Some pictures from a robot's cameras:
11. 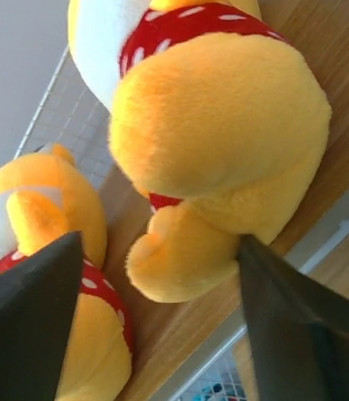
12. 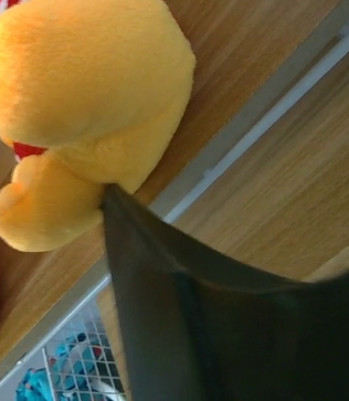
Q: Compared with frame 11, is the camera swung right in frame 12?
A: Yes
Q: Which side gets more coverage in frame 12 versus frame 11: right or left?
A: Right
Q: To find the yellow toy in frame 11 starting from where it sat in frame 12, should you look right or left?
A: Right
